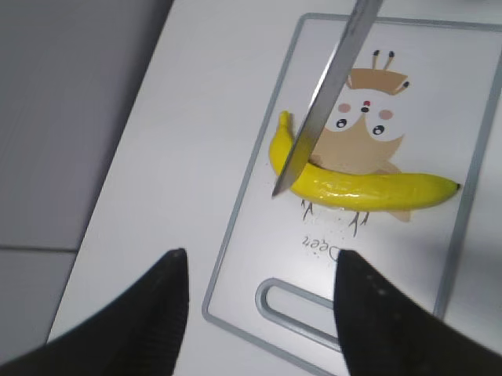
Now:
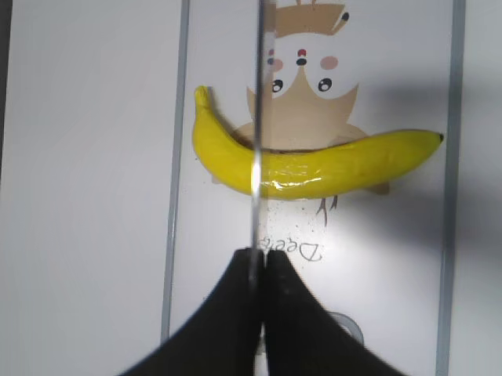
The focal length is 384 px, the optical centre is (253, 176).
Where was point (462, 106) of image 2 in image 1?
[482, 169]
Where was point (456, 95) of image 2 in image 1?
[478, 159]
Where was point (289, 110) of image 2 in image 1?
[347, 143]
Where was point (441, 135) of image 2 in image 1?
[458, 185]
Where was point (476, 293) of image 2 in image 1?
[462, 317]
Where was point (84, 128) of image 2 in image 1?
[190, 124]
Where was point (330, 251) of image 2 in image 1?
hidden
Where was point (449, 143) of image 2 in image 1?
[466, 194]
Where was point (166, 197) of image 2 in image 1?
[236, 188]
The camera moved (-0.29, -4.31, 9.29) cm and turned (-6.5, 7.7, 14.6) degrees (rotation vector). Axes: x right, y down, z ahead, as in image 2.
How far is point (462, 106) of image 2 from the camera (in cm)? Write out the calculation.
Match in image 1: (482, 169)
Lens distortion: small
Without the rotation = (482, 169) rotated by (6.5, -7.7, -14.6) degrees = (407, 79)
Parallax in x = 407 - 462 = -55 px
Pixels from centre = 407 - 253 = 154 px
Depth = (focal length · move right - pixels from centre · move ahead) / parallax = (384 · (-0.29) - 154 · 9.29) / (-55) = (-111.36 - 1430.66) / (-55) = -1542.02 / (-55) = 28.0 cm
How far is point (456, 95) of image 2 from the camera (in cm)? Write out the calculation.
Match in image 1: (478, 159)
Lens distortion: small
Without the rotation = (478, 159) rotated by (6.5, -7.7, -14.6) degrees = (401, 70)
Parallax in x = 401 - 456 = -55 px
Pixels from centre = 401 - 253 = 148 px
Depth = (focal length · move right - pixels from centre · move ahead) / parallax = (384 · (-0.29) - 148 · 9.29) / (-55) = (-111.36 - 1374.92) / (-55) = -1486.28 / (-55) = 27.0 cm
